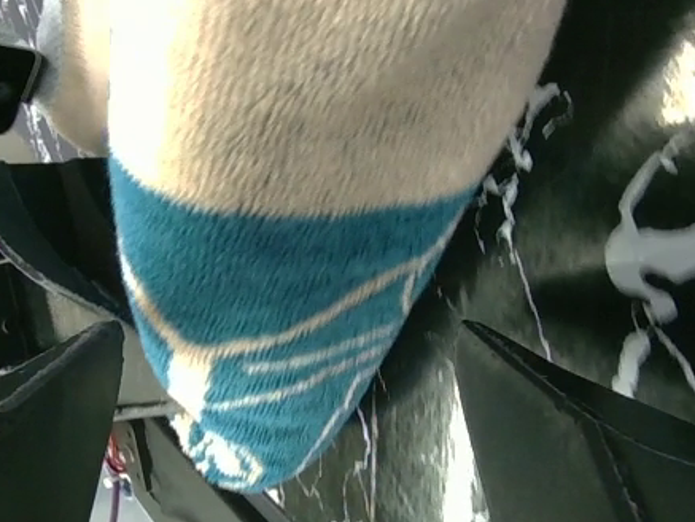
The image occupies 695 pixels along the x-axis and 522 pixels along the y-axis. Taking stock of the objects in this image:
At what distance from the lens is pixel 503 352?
4.85 inches

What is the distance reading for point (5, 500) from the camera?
8.5 cm

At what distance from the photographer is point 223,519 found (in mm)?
364

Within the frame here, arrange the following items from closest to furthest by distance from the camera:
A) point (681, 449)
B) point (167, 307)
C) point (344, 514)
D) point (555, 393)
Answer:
point (681, 449) < point (555, 393) < point (167, 307) < point (344, 514)

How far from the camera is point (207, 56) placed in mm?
84

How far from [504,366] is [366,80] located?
60 mm

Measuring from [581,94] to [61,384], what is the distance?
0.370ft

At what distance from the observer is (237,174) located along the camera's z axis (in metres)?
0.098

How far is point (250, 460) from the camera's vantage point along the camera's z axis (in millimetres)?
185

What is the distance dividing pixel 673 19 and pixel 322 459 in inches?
7.81

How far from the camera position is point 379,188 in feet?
0.351

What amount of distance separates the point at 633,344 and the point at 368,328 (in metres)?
0.056

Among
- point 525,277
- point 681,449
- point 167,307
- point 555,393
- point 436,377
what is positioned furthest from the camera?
point 436,377

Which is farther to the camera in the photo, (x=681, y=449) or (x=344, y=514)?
(x=344, y=514)

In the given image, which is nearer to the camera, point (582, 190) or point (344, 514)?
point (582, 190)

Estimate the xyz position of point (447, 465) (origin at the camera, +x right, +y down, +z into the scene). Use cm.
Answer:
(3.0, 6.2, 19.3)

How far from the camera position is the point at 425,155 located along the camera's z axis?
104 mm

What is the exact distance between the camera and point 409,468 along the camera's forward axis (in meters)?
0.209

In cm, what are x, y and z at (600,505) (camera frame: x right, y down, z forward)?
(3.2, 3.1, 8.3)

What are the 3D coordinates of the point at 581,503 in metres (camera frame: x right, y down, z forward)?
(0.032, 0.033, 0.088)

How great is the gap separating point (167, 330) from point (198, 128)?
0.057 m

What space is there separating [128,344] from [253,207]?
12.5 cm

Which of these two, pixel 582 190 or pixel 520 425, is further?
pixel 582 190
